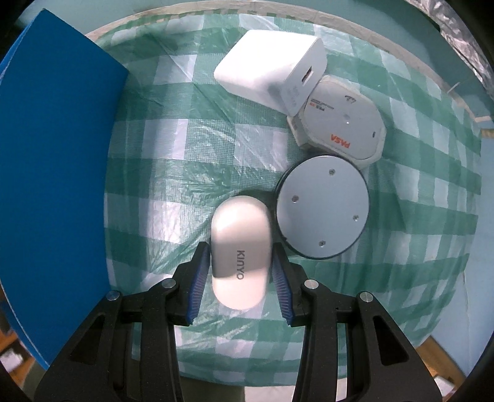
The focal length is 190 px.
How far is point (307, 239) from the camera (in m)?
0.098
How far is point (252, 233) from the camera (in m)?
0.103
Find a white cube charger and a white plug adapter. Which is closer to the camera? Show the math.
White cube charger: at (273, 69), depth ≈ 7.5 cm
White plug adapter: at (240, 228), depth ≈ 10.3 cm
Depths: 7.5 < 10.3
Answer: white cube charger
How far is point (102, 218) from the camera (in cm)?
13.3
